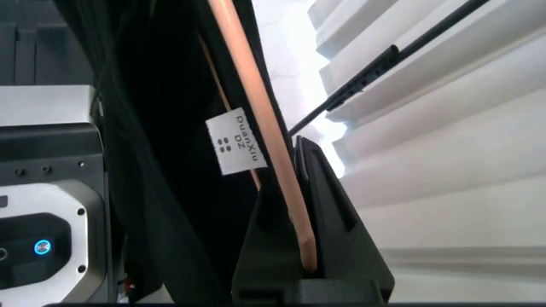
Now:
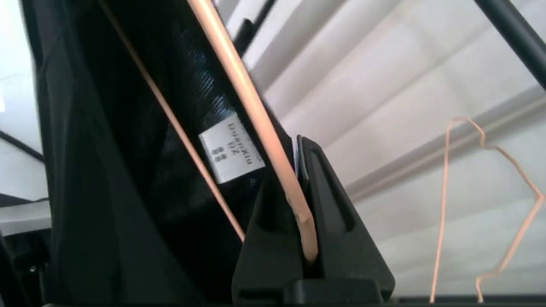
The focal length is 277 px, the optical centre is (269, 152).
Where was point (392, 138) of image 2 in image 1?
[522, 222]
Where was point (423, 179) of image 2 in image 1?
out of view
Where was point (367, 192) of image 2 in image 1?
[462, 267]
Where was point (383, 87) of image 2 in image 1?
[533, 159]
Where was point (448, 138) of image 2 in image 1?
out of view
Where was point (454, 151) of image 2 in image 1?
out of view
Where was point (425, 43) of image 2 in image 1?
out of view
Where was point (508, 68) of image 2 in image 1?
out of view
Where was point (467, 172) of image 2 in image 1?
out of view
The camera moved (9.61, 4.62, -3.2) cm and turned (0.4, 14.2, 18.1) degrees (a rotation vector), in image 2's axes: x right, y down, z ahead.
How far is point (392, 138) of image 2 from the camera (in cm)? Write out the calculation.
Match in image 1: (522, 222)
Lens distortion: too large to triangulate
Estimated depth ~ 83.9 cm
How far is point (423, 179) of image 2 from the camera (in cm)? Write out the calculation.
Match in image 1: out of view, so can't triangulate
Estimated depth ~ 78.5 cm
